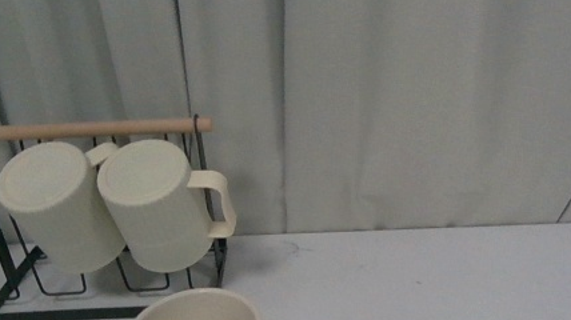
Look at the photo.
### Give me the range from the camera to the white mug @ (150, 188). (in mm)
417

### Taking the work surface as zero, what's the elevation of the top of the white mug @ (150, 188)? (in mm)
168

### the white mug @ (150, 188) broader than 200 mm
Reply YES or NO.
NO

